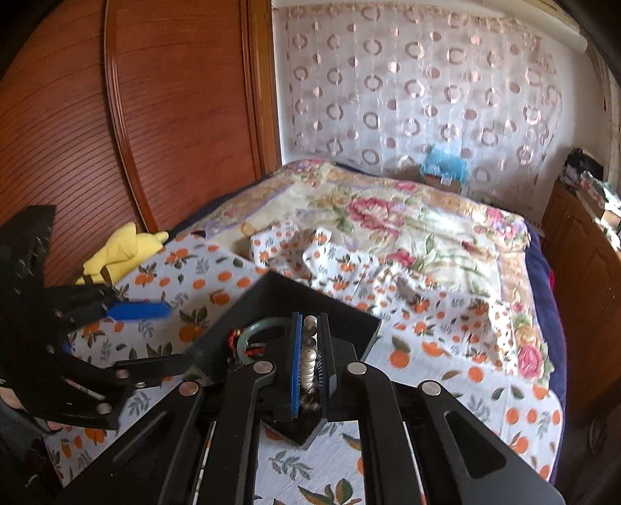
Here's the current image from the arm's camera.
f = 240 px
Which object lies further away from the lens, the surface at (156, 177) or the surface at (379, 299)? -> the surface at (156, 177)
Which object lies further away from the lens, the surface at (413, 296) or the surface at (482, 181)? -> the surface at (482, 181)
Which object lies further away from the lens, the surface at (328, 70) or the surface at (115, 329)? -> the surface at (328, 70)
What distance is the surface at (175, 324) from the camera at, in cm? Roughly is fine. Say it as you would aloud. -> twenty-seven centimetres
